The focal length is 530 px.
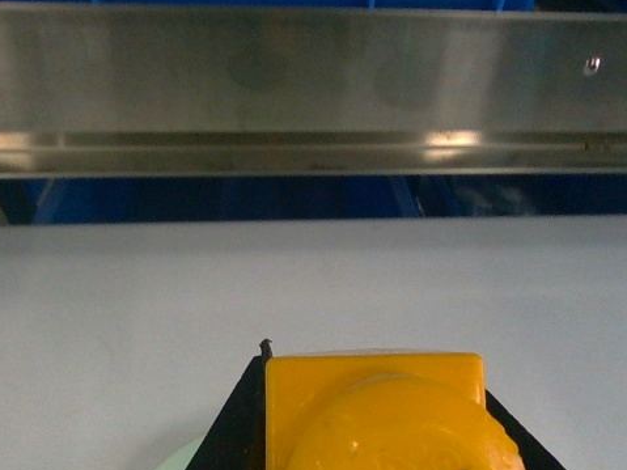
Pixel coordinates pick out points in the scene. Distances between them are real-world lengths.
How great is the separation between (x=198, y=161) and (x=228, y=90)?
52 mm

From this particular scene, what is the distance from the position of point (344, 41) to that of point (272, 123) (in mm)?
60

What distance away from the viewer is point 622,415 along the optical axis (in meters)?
0.322

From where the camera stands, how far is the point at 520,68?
29.0 centimetres

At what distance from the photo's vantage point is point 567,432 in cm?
31.2

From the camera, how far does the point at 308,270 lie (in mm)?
381

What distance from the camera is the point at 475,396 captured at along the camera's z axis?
76 mm

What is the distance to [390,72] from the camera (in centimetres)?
28.2

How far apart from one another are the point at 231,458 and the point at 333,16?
23.2 centimetres

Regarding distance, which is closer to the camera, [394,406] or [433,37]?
[394,406]

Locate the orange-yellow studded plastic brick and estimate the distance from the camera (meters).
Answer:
(390,458), 0.059 meters

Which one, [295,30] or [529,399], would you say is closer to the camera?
[295,30]

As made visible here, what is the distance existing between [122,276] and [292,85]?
183mm

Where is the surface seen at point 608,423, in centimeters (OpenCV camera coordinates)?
(17.9, 11.5, 31.8)

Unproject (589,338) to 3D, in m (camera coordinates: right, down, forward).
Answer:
(0.187, 0.071, 0.359)

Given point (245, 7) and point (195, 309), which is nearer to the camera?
point (245, 7)

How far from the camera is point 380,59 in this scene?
27.6cm

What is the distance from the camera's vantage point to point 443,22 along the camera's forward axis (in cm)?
26.6
